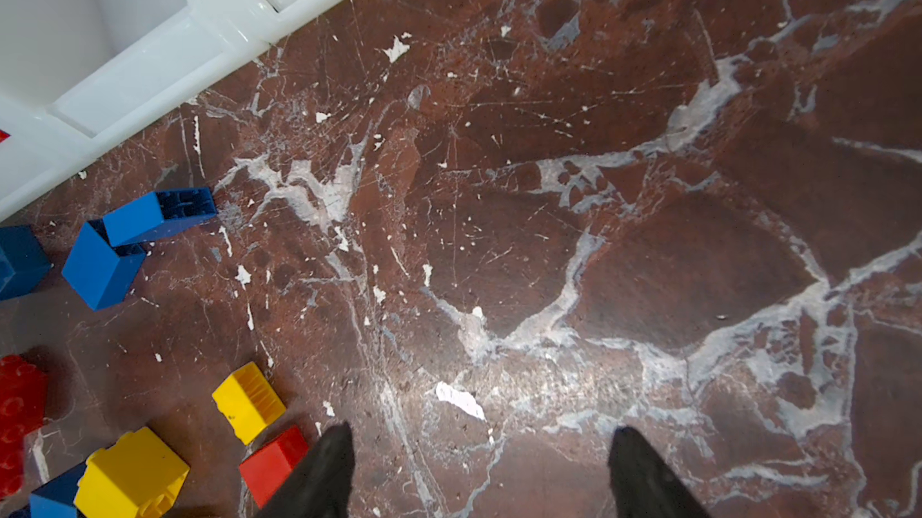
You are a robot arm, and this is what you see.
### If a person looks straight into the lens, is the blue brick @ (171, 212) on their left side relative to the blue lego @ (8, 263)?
yes

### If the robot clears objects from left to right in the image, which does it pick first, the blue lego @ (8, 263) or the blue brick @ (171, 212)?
the blue lego

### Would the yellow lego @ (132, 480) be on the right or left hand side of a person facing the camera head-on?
right

